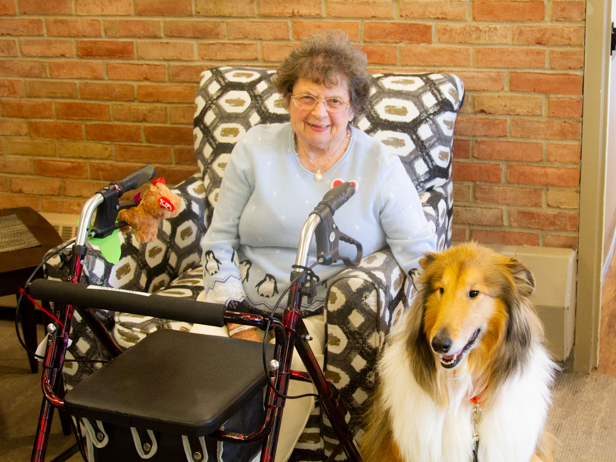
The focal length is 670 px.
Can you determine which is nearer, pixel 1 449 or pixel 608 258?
pixel 1 449

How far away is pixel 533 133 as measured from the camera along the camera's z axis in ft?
7.98

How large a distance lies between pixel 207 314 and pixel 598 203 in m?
1.72

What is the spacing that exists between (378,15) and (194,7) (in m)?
0.75

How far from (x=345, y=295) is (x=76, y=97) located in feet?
6.25

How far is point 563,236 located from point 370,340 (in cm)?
117

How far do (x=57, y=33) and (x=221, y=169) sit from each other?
115 cm

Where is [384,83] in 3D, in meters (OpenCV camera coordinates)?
(0.26, -0.51, 2.30)

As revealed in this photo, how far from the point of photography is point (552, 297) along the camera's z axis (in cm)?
238

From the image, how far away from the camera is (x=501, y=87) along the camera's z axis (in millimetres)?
2428

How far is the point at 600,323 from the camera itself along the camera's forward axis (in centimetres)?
261

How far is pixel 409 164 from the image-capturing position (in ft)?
7.28

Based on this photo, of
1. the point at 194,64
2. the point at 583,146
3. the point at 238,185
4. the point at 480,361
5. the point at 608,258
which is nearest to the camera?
the point at 480,361

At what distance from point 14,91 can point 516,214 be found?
2.27 meters

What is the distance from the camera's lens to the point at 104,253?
5.30 feet

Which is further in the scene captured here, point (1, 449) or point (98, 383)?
point (1, 449)

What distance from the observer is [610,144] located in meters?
2.91

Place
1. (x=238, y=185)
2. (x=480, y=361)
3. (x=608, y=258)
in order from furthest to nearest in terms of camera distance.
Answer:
(x=608, y=258) → (x=238, y=185) → (x=480, y=361)

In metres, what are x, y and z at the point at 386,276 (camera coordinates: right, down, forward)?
(0.20, 0.12, 1.72)

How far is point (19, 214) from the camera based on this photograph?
8.76 ft

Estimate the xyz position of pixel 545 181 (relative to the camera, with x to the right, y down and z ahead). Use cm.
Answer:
(88, -18, 246)

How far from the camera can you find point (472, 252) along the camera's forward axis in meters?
1.43

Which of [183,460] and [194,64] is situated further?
[194,64]
